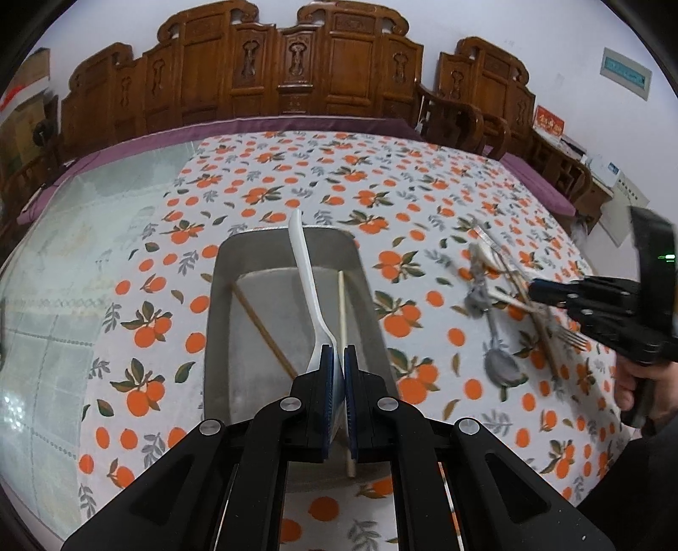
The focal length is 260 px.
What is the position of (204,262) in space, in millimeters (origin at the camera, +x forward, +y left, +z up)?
(265, 151, 29)

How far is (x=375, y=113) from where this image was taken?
40.39 inches

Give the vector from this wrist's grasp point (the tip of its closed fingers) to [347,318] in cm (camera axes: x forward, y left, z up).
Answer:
(10.8, -0.8, 0.7)

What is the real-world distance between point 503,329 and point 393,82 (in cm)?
123.6

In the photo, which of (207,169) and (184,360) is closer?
(184,360)

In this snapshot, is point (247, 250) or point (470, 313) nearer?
point (247, 250)

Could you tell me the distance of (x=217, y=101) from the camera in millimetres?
881

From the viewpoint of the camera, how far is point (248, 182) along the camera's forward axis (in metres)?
0.37

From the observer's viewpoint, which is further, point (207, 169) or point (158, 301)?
point (207, 169)

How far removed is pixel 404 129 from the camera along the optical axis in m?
0.97

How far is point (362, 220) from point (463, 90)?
130.0cm

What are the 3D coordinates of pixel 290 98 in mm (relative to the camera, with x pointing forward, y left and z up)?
(941, 220, 864)

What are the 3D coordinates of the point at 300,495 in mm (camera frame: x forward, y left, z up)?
(144, 28, -150)

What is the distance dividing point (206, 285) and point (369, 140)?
0.50m

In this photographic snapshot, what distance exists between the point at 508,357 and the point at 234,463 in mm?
274

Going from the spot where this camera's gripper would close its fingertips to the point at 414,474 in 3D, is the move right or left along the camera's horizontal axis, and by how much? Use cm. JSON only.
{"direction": "right", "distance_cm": 1.8}

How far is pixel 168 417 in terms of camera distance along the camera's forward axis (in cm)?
16.2

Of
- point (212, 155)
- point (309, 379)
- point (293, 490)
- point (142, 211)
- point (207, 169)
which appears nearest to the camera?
point (309, 379)

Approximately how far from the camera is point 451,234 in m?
0.35

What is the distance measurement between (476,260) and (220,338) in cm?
31.4

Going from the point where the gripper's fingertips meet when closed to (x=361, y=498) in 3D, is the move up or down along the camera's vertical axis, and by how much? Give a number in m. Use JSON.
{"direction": "down", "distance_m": 0.120}

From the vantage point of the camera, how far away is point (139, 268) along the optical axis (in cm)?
25.0

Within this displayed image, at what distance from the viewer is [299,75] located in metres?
0.88

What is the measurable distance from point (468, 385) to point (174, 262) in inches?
13.40

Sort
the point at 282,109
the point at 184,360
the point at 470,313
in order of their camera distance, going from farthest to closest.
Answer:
the point at 282,109 > the point at 470,313 > the point at 184,360

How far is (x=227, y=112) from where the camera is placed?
0.93 m

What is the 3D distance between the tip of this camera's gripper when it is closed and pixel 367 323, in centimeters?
8.0
